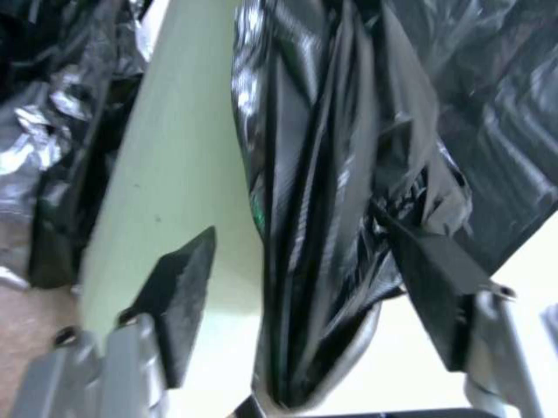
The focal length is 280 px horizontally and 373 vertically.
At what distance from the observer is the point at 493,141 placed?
0.368 m

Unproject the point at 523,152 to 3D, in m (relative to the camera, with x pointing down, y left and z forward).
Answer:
(-0.057, -0.313, 0.356)

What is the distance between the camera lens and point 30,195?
1.125ft

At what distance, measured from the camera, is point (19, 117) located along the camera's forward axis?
350 millimetres

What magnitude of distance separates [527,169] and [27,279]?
2.154 ft

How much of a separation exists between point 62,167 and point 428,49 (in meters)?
0.508

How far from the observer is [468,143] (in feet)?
1.246

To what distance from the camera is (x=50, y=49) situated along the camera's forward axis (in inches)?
15.69

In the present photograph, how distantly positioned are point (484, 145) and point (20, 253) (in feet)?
1.985

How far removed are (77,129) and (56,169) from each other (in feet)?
0.158

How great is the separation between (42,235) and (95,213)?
61 mm

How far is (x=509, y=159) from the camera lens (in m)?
0.361

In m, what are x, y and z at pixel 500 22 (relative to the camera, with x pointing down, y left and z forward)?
(-0.187, -0.294, 0.368)

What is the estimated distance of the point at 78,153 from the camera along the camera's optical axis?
375 mm

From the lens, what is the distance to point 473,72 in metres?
0.378

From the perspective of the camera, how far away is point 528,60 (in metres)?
0.355

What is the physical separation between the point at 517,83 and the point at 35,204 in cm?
61.6

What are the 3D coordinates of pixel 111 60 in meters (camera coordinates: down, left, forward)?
(-0.167, 0.245, 0.413)
